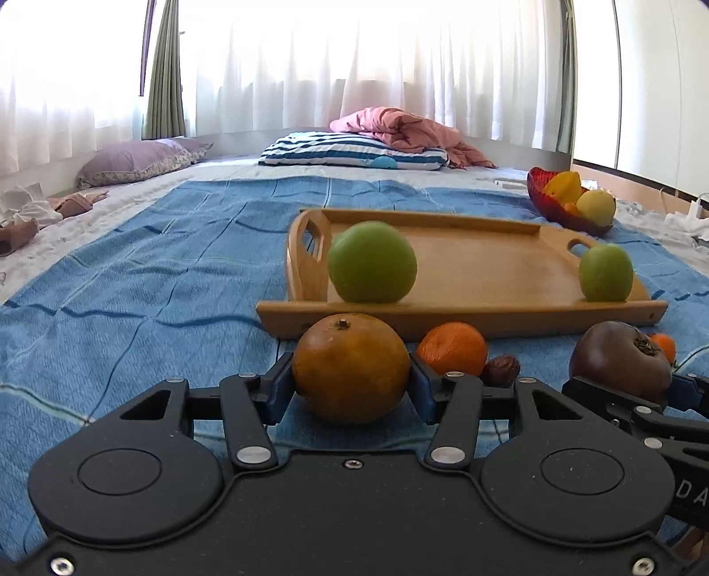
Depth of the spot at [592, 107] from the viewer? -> 122.7 cm
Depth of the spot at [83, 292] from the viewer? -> 23.9 cm
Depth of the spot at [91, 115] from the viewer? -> 89.5 cm
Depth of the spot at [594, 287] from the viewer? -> 23.5 cm
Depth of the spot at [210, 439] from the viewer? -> 12.2 cm
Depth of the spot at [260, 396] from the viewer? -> 9.8 cm
